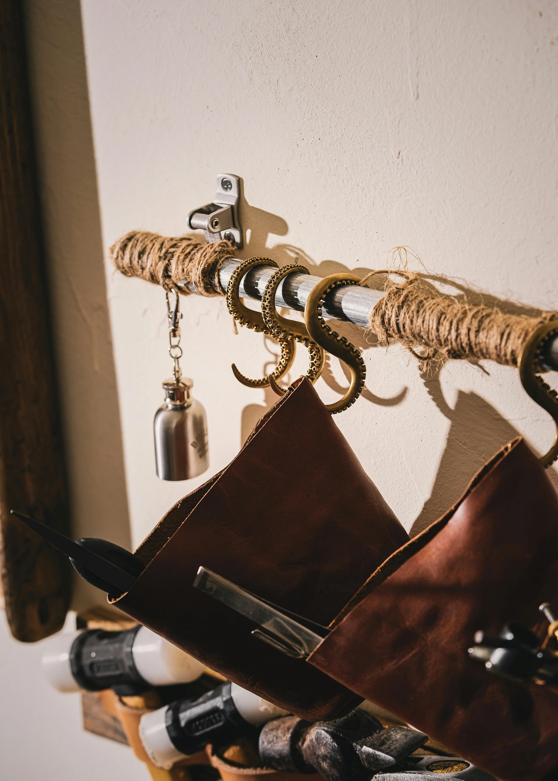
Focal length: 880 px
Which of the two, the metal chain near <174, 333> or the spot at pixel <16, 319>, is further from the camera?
spot at pixel <16, 319>
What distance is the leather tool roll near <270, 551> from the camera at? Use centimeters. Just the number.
51.0
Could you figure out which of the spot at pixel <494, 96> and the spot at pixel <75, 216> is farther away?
spot at pixel <75, 216>
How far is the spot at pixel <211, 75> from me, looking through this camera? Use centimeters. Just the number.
60.3
